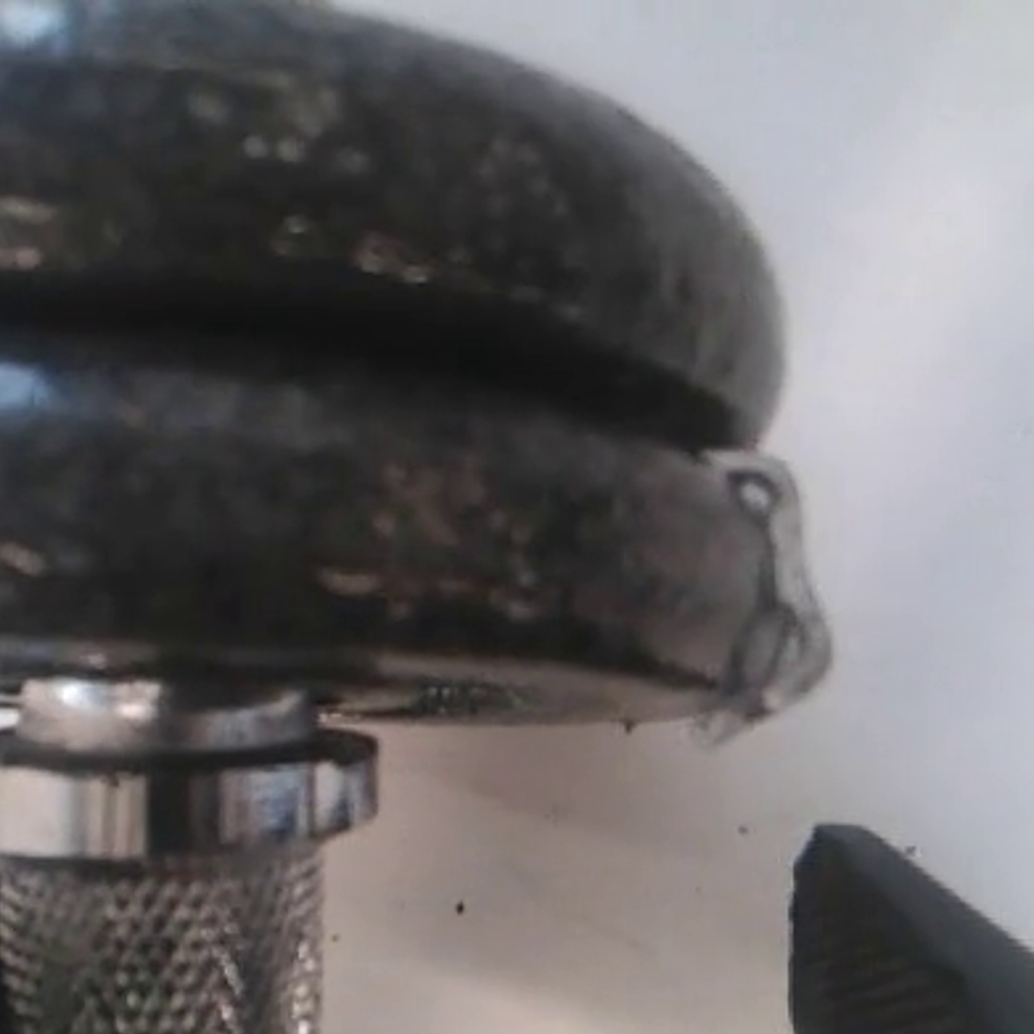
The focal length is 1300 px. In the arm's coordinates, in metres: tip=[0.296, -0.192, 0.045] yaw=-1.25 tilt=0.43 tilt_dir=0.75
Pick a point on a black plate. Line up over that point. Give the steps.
Black plate: pixel (154, 186)
Where the gripper would land: (470, 865)
Error right in the picture ≈ -0.001 m
Error up in the picture ≈ 0.047 m
Picture right, in the arm's axes = (cos(yaw), sin(yaw)) = (cos(-1.25), sin(-1.25)) = (0.315, -0.949)
Picture up, in the arm's axes = (-sin(yaw), cos(yaw)) = (0.949, 0.315)
Move = error right · picture right + error up · picture up = -0.001 · (0.315, -0.949) + 0.047 · (0.949, 0.315) = (0.044, 0.016) m
New position = tip + move = (0.296, -0.192) + (0.044, 0.016) = (0.340, -0.176) m
Distance to move = √(0.044² + 0.016²) = 0.047 m
Lined up already (within 0.02 m)? 0.047 ≥ 0.02, so no
